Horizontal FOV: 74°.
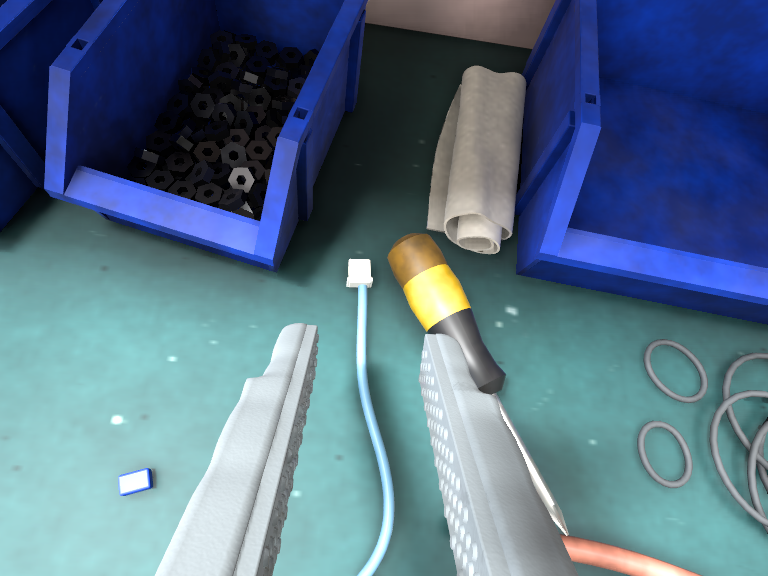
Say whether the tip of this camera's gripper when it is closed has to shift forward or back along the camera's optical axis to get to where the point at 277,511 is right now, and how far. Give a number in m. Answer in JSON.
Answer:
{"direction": "back", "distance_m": 0.079}

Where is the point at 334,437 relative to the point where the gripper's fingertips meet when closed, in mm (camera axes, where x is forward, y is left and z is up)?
(60, 17, -45)

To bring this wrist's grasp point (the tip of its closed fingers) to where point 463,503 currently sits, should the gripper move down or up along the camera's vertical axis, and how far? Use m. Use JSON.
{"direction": "down", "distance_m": 0.020}

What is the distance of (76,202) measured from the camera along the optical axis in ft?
0.713

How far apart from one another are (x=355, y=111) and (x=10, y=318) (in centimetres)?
20.5

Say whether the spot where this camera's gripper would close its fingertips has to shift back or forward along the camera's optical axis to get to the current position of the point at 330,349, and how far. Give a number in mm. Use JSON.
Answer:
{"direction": "forward", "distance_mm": 76}

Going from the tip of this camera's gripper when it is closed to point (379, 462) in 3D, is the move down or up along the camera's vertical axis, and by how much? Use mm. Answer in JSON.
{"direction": "down", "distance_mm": 54}

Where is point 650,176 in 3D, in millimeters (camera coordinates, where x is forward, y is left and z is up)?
(308, -160, 67)

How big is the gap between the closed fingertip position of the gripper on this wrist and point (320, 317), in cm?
8.6

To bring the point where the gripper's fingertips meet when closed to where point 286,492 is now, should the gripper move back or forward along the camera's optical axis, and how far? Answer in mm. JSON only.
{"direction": "back", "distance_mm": 66}

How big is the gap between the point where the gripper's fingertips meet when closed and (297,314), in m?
0.089

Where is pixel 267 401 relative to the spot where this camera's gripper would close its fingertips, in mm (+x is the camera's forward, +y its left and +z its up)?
(-51, 22, -5)

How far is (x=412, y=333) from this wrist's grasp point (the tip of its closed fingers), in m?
0.086

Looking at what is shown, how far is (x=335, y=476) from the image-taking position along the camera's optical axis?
22.0 centimetres

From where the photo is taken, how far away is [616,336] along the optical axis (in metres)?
0.264

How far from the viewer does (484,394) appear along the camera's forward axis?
129 mm

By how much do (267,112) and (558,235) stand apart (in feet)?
0.547

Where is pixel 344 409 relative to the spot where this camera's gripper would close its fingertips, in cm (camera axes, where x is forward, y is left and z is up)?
(6.5, 1.3, -3.4)

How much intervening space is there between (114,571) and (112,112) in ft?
0.628

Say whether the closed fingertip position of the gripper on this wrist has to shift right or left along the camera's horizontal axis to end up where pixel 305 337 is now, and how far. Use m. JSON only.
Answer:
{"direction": "left", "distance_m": 0.019}
